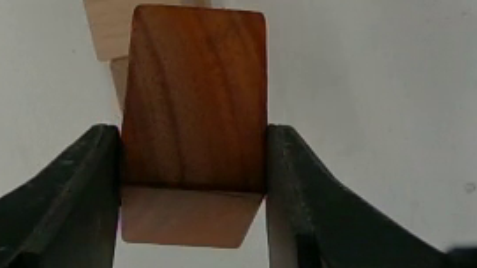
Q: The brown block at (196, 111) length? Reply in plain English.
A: In the real world, the longest dimension of the brown block at (196, 111) is about 58mm.
